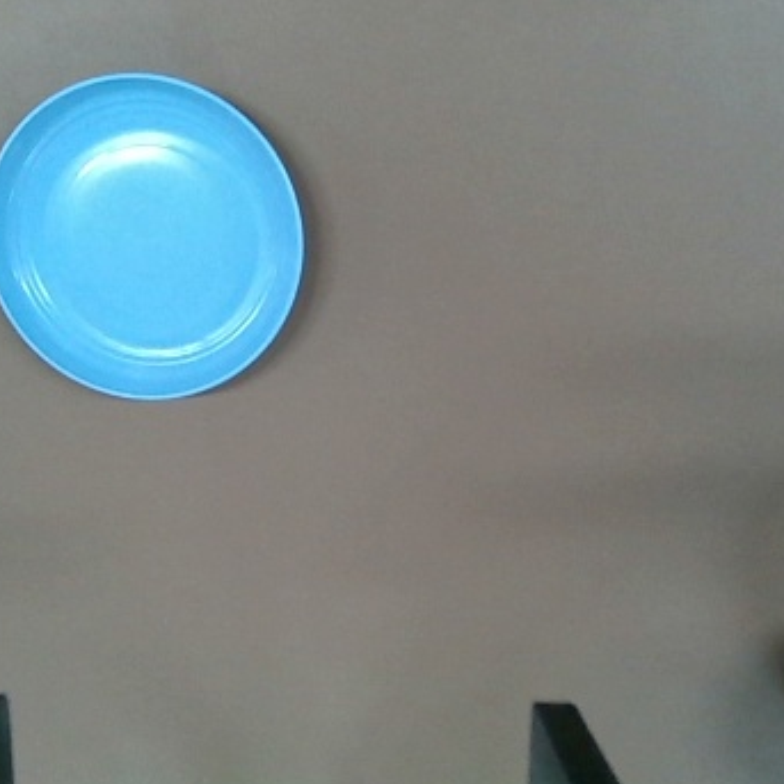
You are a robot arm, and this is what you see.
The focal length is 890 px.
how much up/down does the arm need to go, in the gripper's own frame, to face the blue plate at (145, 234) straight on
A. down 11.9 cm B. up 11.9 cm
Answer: B
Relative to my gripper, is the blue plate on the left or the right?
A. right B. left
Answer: B
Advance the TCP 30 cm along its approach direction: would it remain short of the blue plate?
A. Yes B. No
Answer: A
